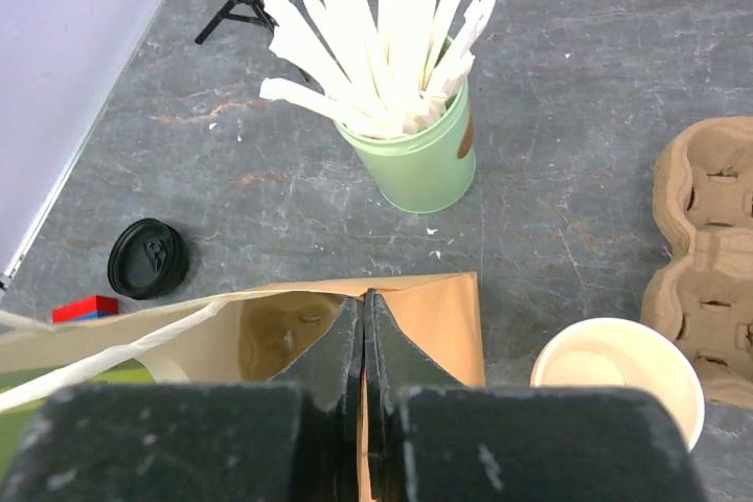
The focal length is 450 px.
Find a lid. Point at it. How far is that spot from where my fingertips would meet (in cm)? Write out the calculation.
Where the fingertips would meet: pixel (365, 303), depth ~ 15.0 cm
Lid: pixel (149, 253), depth ~ 51.8 cm
Ahead = object depth - fingertip depth = 51.8 - 15.0 = 36.8 cm
Right of the fingertips ~ -25.3 cm
Down from the fingertips ~ -1.5 cm
Distance = sqrt(ahead**2 + right**2 + down**2) = sqrt(36.8**2 + (-25.3)**2 + (-1.5)**2) = 44.7 cm
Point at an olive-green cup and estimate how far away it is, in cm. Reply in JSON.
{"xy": [419, 164], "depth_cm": 36.3}
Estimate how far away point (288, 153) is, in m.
0.53
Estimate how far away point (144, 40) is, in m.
0.64
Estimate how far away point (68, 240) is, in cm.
58.9
